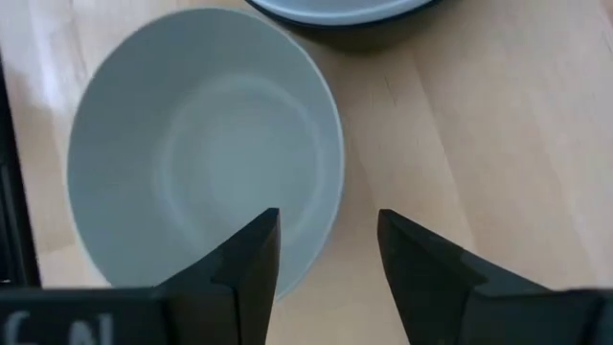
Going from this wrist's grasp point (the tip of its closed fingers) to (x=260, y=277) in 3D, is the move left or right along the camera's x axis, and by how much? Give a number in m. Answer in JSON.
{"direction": "left", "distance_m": 0.022}

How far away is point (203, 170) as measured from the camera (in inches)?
8.15

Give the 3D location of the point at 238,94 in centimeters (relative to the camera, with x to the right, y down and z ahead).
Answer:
(-4.6, -5.1, 20.1)

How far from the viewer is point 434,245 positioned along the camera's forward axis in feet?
0.25

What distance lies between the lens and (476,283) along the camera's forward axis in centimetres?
6.0

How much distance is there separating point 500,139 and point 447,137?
0.03m

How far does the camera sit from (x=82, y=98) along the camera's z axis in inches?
6.87

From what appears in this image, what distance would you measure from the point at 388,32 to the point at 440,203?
103 millimetres

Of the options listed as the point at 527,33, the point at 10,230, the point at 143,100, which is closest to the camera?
the point at 527,33

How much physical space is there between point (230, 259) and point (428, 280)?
49mm

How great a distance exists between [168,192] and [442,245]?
0.19 metres

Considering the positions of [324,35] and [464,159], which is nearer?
[464,159]

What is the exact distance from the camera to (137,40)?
0.17 meters

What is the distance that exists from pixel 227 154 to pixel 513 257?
0.17m

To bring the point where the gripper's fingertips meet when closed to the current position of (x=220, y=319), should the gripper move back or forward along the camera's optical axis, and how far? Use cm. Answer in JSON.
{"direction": "back", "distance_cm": 5.9}

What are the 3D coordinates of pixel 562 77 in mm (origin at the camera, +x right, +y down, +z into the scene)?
(130, -49, 156)

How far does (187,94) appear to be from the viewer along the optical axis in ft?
0.68

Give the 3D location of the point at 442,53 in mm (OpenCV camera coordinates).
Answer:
(75, -67, 172)

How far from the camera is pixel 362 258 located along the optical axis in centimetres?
18.0

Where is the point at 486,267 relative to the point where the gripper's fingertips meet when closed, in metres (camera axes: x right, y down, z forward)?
(0.027, 0.002, -0.043)

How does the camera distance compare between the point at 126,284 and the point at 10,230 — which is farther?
the point at 10,230

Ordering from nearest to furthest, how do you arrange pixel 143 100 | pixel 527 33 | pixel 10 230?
pixel 527 33 → pixel 143 100 → pixel 10 230

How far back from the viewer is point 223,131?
204mm

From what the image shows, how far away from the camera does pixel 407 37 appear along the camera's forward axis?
0.583 ft

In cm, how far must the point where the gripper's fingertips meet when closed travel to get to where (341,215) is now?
7.7

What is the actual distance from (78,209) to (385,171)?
0.568 ft

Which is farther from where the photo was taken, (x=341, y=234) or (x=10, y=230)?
(x=10, y=230)
